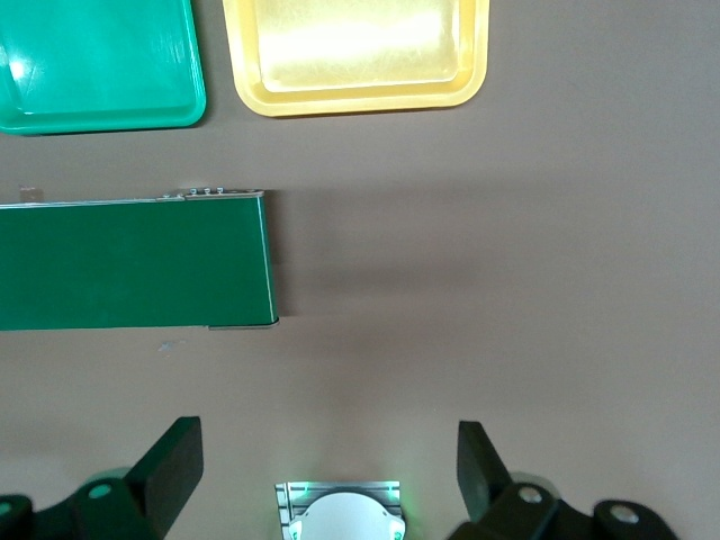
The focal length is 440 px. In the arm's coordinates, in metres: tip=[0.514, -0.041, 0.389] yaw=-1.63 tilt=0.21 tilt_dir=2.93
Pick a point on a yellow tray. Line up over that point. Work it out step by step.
Yellow tray: pixel (308, 56)
Going straight down, the gripper lands at: (360, 218)
Error right in the picture: about -0.054 m
Error up in the picture: about 0.181 m
Picture right, in the arm's axes = (cos(yaw), sin(yaw)) = (cos(-1.63), sin(-1.63)) = (-0.059, -0.998)
Picture up, in the arm's axes = (-sin(yaw), cos(yaw)) = (0.998, -0.059)
Move = error right * picture right + error up * picture up = -0.054 * (-0.059, -0.998) + 0.181 * (0.998, -0.059) = (0.184, 0.043) m
Goal = tip + move = (0.514, -0.041) + (0.184, 0.043) = (0.698, 0.002) m
Distance to move = sqrt(0.184^2 + 0.043^2) = 0.189 m
Already lined up (within 0.02 m)? 0.189 >= 0.02, so no
